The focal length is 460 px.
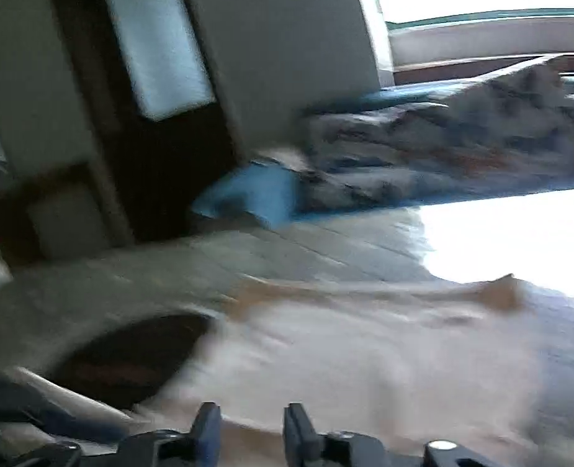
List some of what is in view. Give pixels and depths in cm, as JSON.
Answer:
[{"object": "dark door", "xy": [150, 58], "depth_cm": 260.2}, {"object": "cream garment", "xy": [361, 356], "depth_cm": 34.5}]

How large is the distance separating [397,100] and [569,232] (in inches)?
60.90

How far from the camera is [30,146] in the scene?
2.662m

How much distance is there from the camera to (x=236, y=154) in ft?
7.657

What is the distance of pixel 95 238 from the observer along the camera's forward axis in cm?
277.6

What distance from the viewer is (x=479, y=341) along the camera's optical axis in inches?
12.78

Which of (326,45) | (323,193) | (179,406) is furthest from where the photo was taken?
(326,45)

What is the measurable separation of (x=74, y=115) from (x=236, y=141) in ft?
3.432

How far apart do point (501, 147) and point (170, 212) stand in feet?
6.368

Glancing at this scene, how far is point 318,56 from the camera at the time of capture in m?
2.026

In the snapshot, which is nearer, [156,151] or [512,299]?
[512,299]

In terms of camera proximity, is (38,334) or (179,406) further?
(38,334)

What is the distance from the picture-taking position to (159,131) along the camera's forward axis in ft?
8.646

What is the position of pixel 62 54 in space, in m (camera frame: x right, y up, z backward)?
(-1.289, 1.106, -2.348)

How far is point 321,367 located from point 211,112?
2313 millimetres

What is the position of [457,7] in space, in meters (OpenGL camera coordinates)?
(1.006, 1.358, -2.345)

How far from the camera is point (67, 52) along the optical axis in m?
2.333

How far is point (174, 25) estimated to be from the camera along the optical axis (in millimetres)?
2471
